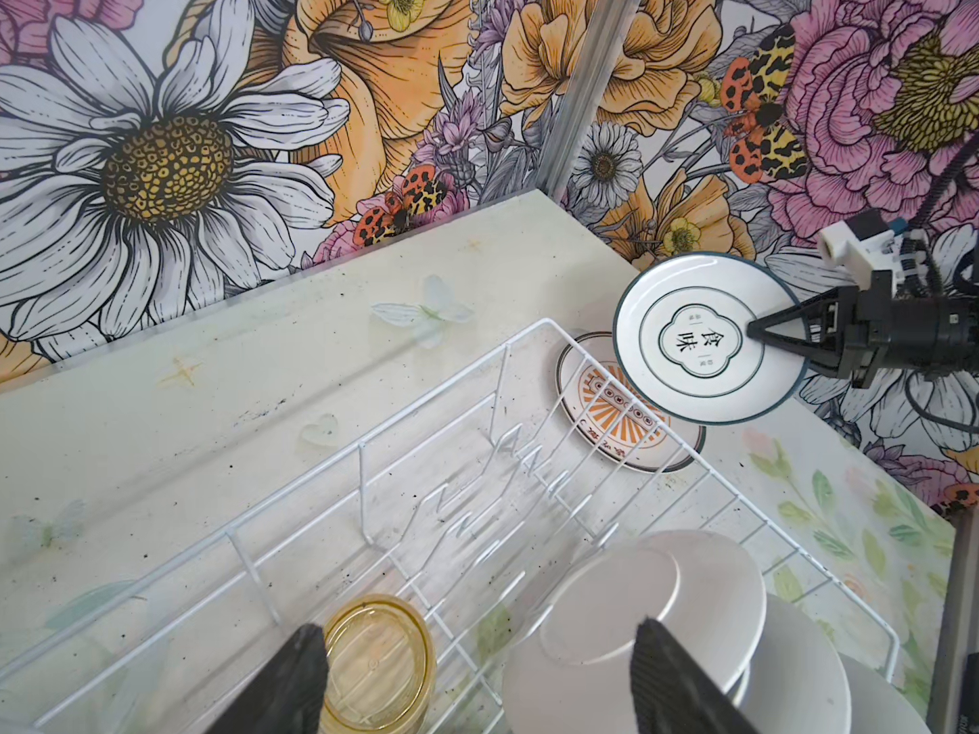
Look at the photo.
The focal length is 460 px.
Query: If this image were split down the middle into two tiles, which tile would lack the plate near (694, 364), right or left?
Result: Left
Query: Would the plate near (694, 364) be cut away before the middle if you cropped the photo bit by bit from its right side?
Result: Yes
